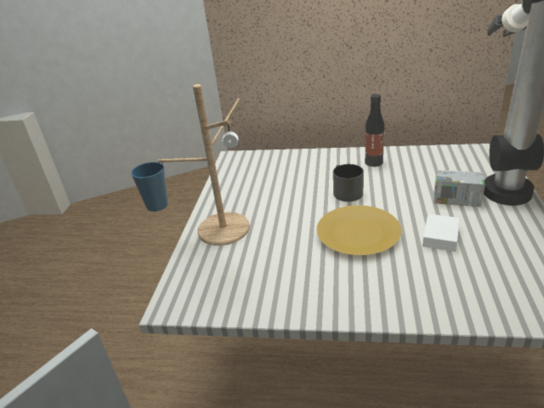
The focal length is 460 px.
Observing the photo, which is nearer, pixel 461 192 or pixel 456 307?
pixel 456 307

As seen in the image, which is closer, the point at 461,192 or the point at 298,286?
the point at 298,286

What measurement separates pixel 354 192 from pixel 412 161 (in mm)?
303

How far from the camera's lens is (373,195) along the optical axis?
4.518 ft

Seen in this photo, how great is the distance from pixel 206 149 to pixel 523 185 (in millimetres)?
862

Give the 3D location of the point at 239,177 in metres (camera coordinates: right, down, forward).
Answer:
(-0.109, -0.089, 1.545)

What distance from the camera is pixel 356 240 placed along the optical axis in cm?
119.7

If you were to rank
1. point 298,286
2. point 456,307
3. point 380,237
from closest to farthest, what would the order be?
point 456,307
point 298,286
point 380,237

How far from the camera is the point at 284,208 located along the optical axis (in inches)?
53.62

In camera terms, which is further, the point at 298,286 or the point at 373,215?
the point at 373,215

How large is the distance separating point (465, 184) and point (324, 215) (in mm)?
388

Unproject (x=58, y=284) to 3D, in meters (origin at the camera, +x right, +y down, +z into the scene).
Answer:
(-1.212, 0.456, 2.630)

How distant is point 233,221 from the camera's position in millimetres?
1307

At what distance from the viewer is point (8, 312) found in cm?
247.6

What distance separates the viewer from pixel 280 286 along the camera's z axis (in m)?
1.09

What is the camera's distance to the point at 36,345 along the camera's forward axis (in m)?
2.26

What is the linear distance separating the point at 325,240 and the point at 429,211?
0.32 m

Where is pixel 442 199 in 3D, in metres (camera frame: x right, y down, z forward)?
(0.476, -0.013, 1.296)

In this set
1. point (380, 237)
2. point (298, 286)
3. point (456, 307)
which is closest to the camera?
point (456, 307)

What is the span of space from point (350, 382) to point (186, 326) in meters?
1.15

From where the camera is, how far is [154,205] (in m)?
1.21

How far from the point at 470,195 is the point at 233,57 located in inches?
36.56

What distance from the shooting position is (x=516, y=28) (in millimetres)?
1272
